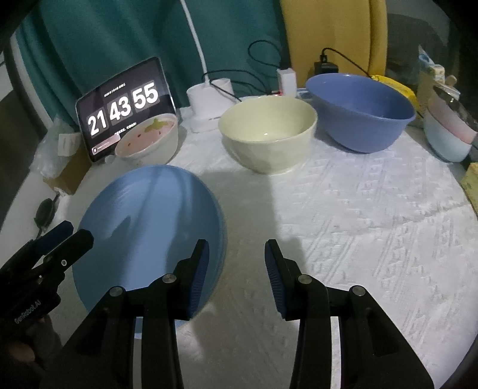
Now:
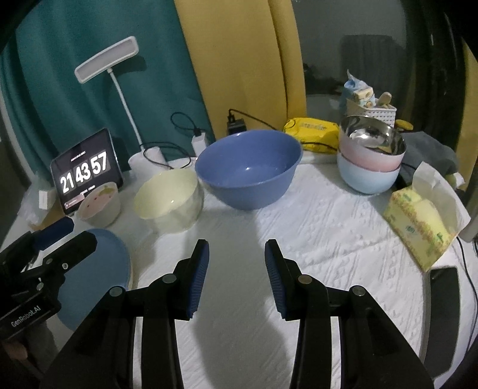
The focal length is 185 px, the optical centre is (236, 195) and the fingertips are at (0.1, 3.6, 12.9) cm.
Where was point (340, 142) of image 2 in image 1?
[432, 106]
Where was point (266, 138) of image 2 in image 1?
[368, 85]
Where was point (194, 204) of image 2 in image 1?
[304, 138]
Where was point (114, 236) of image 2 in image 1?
[181, 173]
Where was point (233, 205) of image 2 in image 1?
[346, 145]
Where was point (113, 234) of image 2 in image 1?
[180, 170]
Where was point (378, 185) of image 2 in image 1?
[457, 154]
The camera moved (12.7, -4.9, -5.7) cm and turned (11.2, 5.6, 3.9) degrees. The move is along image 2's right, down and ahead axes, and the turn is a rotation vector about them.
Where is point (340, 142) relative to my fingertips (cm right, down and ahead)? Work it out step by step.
Same point in image 1: (432, 106)
Lens distortion: too large to triangulate
Depth ≈ 24.6 cm
Right of the camera ≈ 16.2 cm
Down from the camera ≈ -8.2 cm
From the fingertips = (right, down, depth) - fingertips = (16.2, -8.2, 24.6) - (0.1, 3.6, 12.9) = (16.1, -11.8, 11.7) cm
Would closing now pinch that exact spot? no
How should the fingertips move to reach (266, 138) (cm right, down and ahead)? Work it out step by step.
Same point in image 1: (368, 85)
Lens distortion: too large to triangulate
Depth ≈ 32.1 cm
Right of the camera ≈ 5.3 cm
Down from the camera ≈ -10.4 cm
From the fingertips = (right, down, depth) - fingertips = (5.3, -10.4, 32.1) - (0.1, 3.6, 12.9) = (5.2, -14.0, 19.2) cm
Would closing now pinch that exact spot? no
